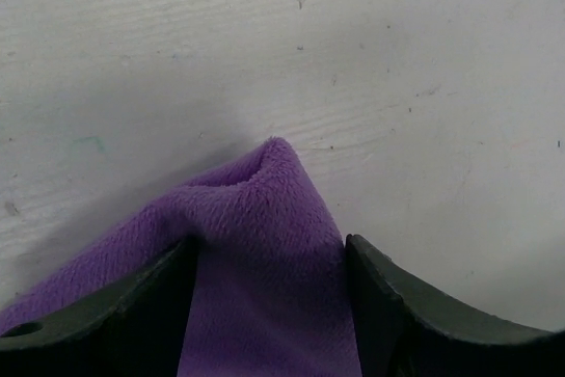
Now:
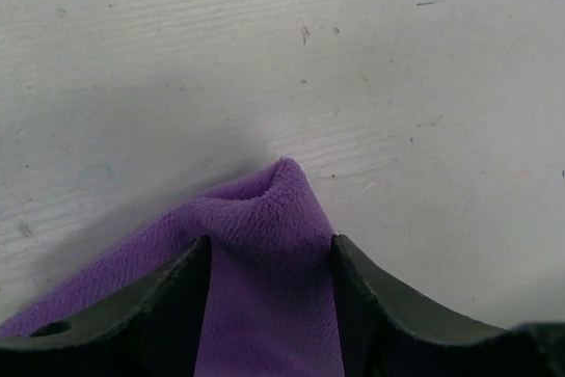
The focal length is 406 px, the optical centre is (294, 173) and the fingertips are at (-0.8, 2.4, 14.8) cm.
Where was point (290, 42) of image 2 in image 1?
[285, 6]
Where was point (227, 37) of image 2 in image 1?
[221, 1]
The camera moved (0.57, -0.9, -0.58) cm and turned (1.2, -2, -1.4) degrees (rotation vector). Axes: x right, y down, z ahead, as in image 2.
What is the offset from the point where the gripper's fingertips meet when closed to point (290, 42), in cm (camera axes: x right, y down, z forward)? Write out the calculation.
Same point in image 1: (285, 6)
Lens distortion: small
Without the rotation = (285, 6) rotated by (-1.2, 2, 1.4) degrees = (303, 16)
Parallax in y = 16 - 42 = -26 px
Pixels from centre = 16 - 173 = -157 px
Depth = (focal length * move down - pixels from centre * move ahead) / parallax = (406 * (-0.9) - (-157) * (-0.58)) / (-26) = (-365.4 - 91.06) / (-26) = -456.46 / (-26) = 17.6 cm
Right of the camera = (x - centre x) * depth / focal length = (290 - 294) * 17.6 / 406 = -0.2 cm
Down from the camera = (y - centre y) * depth / focal length = (42 - 173) * 17.6 / 406 = -5.7 cm
From the fingertips = (right, down, depth) - fingertips = (-0.2, -5.7, 17.6) - (-0.8, 2.4, 14.8) = (0.6, -8.1, 2.8) cm
Would closing now pinch that exact spot? no
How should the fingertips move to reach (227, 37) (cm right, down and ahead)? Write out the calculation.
Same point in image 1: (221, 1)
Lens distortion: small
Without the rotation = (221, 1) rotated by (-1.2, 2, 1.4) degrees = (240, 10)
Parallax in y = 10 - 37 = -27 px
Pixels from centre = 10 - 173 = -163 px
Depth = (focal length * move down - pixels from centre * move ahead) / parallax = (406 * (-0.9) - (-163) * (-0.58)) / (-27) = (-365.4 - 94.54) / (-27) = -459.94 / (-27) = 17.0 cm
Right of the camera = (x - centre x) * depth / focal length = (227 - 294) * 17.0 / 406 = -2.8 cm
Down from the camera = (y - centre y) * depth / focal length = (37 - 173) * 17.0 / 406 = -5.7 cm
From the fingertips = (right, down, depth) - fingertips = (-2.8, -5.7, 17.0) - (-0.8, 2.4, 14.8) = (-2.0, -8.1, 2.2) cm
Would closing now pinch that exact spot? no
